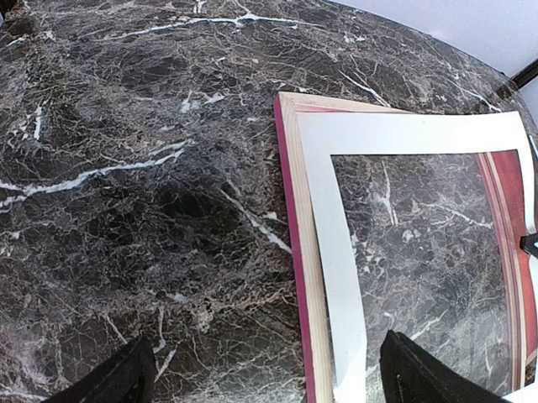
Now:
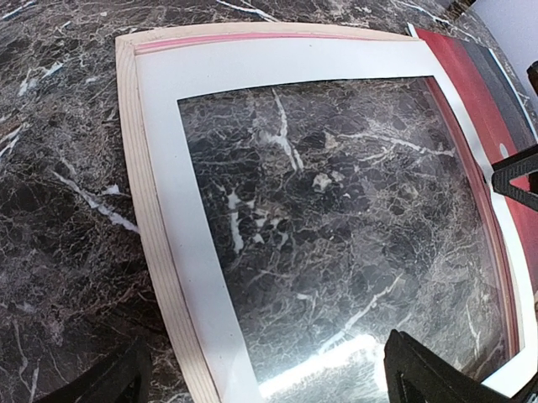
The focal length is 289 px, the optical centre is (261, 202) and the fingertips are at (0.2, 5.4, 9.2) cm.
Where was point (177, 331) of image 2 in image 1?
[316, 328]
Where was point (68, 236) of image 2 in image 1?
[230, 244]
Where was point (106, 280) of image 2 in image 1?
[259, 283]
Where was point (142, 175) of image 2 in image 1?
[306, 211]
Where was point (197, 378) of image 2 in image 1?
[321, 363]
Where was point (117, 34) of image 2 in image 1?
[270, 85]
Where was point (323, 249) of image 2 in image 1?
[403, 283]
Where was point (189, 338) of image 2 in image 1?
[323, 333]
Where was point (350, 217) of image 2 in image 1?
[421, 264]
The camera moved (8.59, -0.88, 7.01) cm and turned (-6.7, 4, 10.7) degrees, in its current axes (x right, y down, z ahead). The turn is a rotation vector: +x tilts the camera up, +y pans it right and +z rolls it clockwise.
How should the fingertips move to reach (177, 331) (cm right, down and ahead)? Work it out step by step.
Same point in image 1: (316, 328)
Lens distortion: too large to triangulate
Depth ≈ 14.1 cm
Right of the camera ≈ -4.6 cm
Down from the camera ≈ 7.0 cm
From the fingertips = (right, down, depth) - fingertips = (-4.6, 7.0, 14.1) - (0.2, 5.4, 9.2) = (-4.8, 1.6, 4.9) cm
Between the fingers? no
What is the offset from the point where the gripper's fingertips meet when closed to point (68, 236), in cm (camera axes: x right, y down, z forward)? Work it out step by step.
Same point in image 1: (230, 244)
Lens distortion: too large to triangulate
Depth ≈ 15.3 cm
Right of the camera ≈ -12.2 cm
Down from the camera ≈ 2.1 cm
From the fingertips = (right, down, depth) - fingertips = (-12.2, 2.1, 15.3) - (0.2, 5.4, 9.2) = (-12.4, -3.3, 6.1) cm
Between the fingers? no
